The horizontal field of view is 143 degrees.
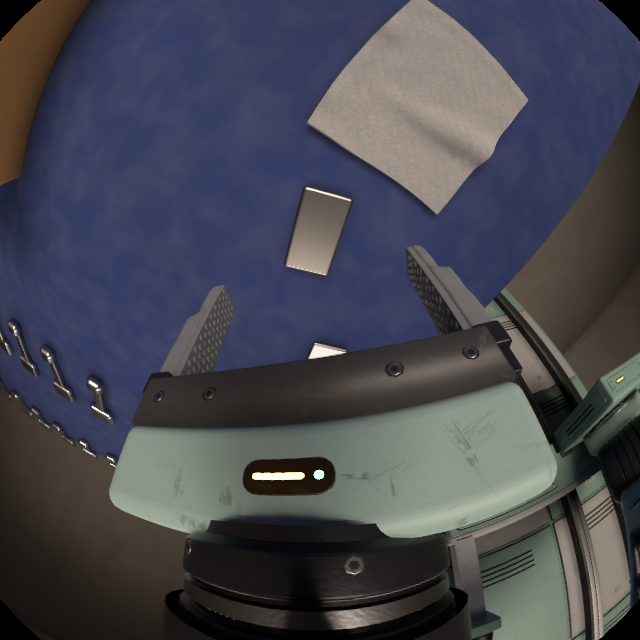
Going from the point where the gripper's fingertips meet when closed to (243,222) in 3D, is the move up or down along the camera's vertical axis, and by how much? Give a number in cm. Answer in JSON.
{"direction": "up", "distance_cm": 7.5}

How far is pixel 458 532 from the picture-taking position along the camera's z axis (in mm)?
262

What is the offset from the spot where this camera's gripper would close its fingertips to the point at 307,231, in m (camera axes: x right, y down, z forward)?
(-0.009, -0.063, 0.092)

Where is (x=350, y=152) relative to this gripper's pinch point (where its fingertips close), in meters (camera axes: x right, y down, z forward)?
(0.031, -0.130, 0.050)

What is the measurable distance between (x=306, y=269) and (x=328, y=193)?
0.084 m

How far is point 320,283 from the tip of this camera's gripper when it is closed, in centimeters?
13.9

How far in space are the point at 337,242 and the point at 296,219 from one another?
0.156 feet

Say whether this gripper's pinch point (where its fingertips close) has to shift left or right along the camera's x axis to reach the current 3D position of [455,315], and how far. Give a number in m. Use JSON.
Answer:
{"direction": "right", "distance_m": 0.054}

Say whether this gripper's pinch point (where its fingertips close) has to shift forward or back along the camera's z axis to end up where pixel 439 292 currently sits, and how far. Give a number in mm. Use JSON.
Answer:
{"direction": "back", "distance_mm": 51}

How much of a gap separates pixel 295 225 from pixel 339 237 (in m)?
0.045

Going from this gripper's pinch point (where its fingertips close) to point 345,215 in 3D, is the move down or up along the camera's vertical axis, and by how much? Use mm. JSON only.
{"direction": "up", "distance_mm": 76}

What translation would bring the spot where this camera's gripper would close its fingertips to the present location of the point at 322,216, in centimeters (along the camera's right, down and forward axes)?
(0.5, -7.5, 8.2)

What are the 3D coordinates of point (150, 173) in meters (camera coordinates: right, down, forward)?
(-0.178, -0.154, 0.197)

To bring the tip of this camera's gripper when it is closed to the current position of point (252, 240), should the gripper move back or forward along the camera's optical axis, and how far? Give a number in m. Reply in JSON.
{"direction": "forward", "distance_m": 0.103}

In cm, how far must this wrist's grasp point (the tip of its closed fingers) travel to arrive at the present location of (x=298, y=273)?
13.4

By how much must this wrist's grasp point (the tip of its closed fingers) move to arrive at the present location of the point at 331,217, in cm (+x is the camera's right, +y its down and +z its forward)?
(1.4, -7.4, 8.3)

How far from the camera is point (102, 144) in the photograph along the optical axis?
0.162 metres

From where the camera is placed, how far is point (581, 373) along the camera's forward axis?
137.2 centimetres

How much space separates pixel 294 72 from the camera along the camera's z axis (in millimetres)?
150

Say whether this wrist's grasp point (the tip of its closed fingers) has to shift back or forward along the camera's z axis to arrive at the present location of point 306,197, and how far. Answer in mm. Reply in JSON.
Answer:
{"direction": "forward", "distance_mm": 70}
